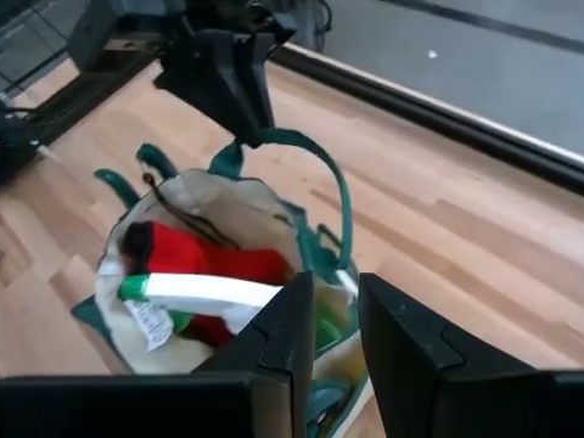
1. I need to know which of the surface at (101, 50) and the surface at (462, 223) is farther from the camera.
The surface at (462, 223), I'd say.
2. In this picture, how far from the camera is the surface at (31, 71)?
Its depth is about 262.7cm.
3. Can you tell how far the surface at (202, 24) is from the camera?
Somewhere near 25.3cm.
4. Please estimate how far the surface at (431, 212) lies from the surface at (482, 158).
Straight line: 8.3cm.
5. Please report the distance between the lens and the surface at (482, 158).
It's roughly 39.9cm from the lens.
